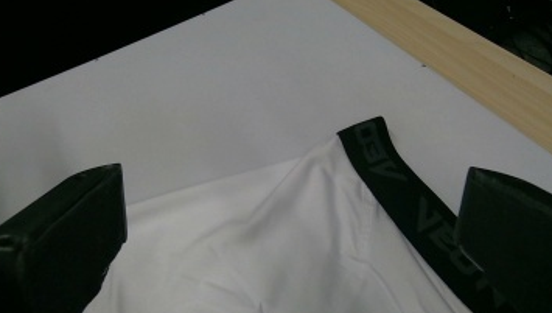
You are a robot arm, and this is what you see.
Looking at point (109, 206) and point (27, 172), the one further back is point (27, 172).
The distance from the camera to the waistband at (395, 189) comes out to 23cm.
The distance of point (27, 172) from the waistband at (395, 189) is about 29cm.
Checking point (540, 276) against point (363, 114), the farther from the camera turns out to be point (363, 114).
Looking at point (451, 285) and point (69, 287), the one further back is point (451, 285).
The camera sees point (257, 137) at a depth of 27cm.
